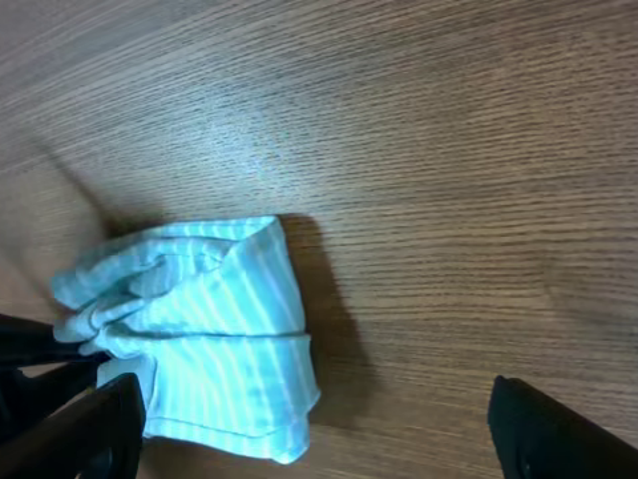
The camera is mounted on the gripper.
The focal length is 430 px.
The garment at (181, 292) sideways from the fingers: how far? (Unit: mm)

Roughly 69 millimetres to the left for the garment at (181, 292).

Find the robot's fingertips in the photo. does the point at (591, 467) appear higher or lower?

The point at (591, 467) is lower in the photo.

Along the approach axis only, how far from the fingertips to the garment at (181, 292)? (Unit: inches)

Around 4.0 inches to go.

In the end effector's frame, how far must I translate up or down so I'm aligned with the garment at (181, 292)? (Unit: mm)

In the gripper's own frame, the vertical correction needed to align with the garment at (181, 292) is 36 millimetres down.

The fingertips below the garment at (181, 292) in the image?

Yes.

